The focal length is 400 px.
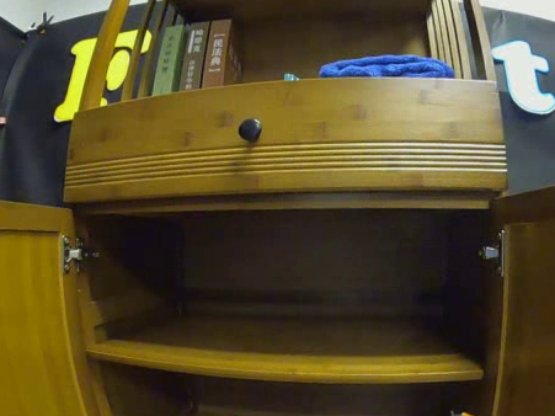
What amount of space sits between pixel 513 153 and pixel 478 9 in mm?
249

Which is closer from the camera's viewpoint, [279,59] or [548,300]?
[548,300]

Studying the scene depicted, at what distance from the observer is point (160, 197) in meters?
0.171

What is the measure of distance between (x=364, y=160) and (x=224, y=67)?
16.6cm

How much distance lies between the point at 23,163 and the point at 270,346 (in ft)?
1.112

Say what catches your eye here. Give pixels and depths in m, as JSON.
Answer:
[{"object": "wooden shoe cabinet", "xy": [293, 153], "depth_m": 0.161}, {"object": "dark knob", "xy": [251, 127], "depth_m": 0.159}, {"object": "blue cloth", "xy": [387, 65], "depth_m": 0.198}]

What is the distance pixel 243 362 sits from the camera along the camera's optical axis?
0.178 m

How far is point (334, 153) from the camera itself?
0.158 meters

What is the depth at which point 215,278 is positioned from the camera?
1.075 feet

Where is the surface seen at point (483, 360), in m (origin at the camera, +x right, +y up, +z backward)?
(0.095, -0.080, -0.153)

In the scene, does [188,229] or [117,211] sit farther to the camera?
[188,229]

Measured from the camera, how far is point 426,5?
0.945 feet

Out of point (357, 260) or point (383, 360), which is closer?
point (383, 360)

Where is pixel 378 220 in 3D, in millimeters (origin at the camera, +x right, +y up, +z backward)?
(82, -11, -312)

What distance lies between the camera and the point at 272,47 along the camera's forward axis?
13.13 inches

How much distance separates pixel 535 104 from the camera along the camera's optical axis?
0.365 m

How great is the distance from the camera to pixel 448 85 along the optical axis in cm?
15.6

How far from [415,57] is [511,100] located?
10.16 inches
